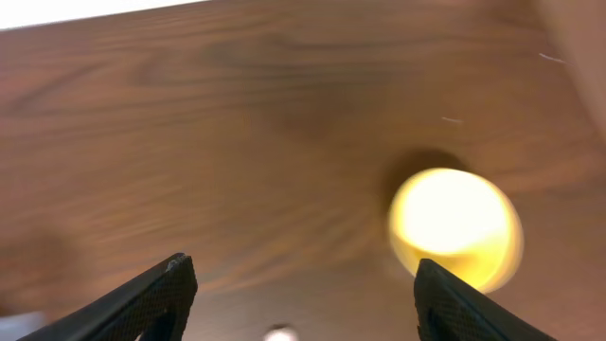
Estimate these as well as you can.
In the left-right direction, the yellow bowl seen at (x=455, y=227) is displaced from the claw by 171 millimetres right.
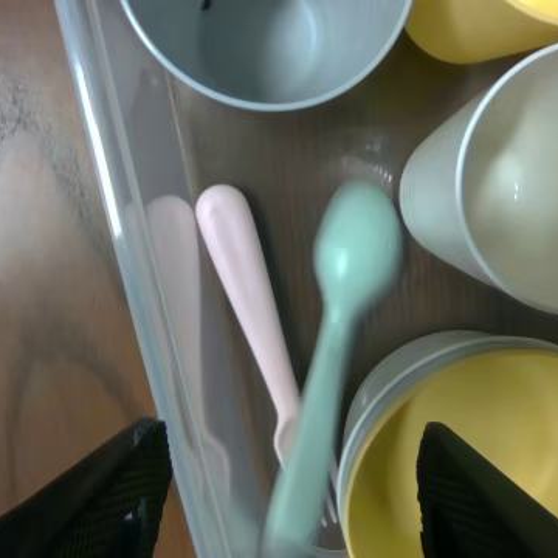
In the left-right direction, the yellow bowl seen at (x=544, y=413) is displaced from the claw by 103 millimetres right.
